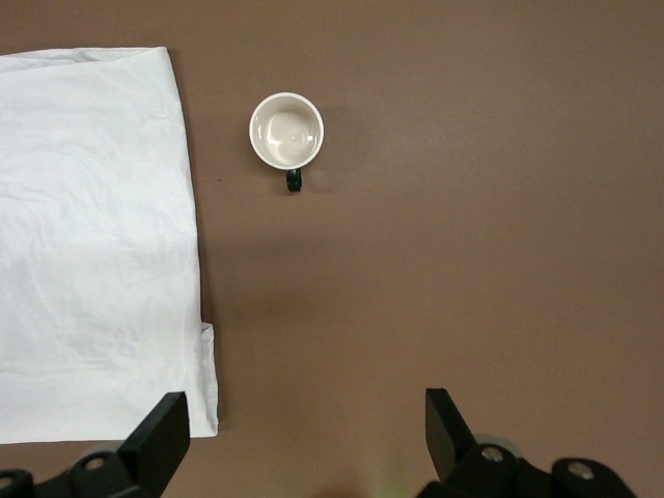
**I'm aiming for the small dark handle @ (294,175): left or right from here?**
left

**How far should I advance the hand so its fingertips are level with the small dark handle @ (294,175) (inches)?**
about 15.2 inches

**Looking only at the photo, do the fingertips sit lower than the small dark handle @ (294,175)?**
yes

